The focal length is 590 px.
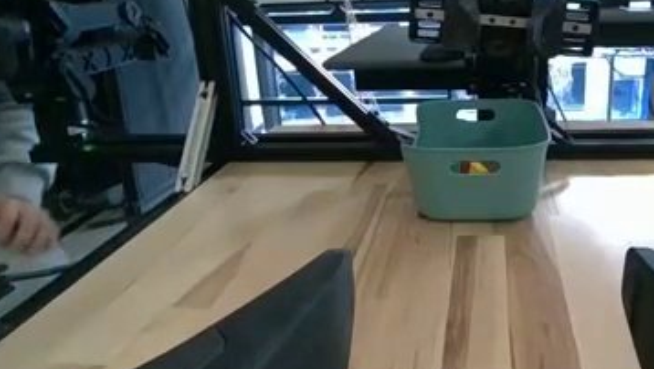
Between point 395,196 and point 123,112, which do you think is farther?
point 123,112

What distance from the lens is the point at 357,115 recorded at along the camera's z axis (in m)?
0.77

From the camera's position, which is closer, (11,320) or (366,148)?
(11,320)

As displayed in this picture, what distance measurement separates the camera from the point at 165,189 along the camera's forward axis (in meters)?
0.78

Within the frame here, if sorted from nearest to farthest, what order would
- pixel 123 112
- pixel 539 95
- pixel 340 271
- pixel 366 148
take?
pixel 340 271, pixel 539 95, pixel 366 148, pixel 123 112

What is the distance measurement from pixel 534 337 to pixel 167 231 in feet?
1.26

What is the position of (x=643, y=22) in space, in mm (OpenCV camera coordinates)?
(567, -292, 979)

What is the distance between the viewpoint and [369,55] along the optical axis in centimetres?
121.8

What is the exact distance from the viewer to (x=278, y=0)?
3392 mm

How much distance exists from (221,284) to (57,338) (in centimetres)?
11.8

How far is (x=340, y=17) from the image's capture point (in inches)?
130.49

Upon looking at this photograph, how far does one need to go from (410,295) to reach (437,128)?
1.011 ft

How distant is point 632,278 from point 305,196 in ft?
1.96

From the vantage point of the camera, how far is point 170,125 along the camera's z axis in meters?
3.18

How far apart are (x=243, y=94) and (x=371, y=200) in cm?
27.0

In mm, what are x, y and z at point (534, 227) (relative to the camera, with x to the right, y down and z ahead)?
(199, 42, 547)

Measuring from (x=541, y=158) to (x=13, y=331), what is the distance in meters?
0.45

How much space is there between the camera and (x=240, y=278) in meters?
0.52

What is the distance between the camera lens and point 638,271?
92 millimetres

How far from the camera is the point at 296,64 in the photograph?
2.538 feet

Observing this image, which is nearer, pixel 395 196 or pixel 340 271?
pixel 340 271

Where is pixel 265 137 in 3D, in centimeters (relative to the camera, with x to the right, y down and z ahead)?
(-8.0, -6.5, 85.6)

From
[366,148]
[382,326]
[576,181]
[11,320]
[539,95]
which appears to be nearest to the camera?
[382,326]
